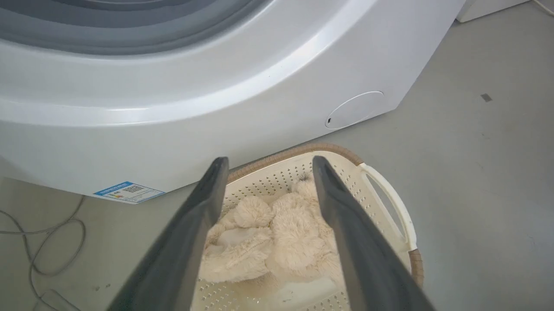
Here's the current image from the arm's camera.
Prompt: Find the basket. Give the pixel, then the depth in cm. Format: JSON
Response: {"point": [392, 196], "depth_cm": 25}

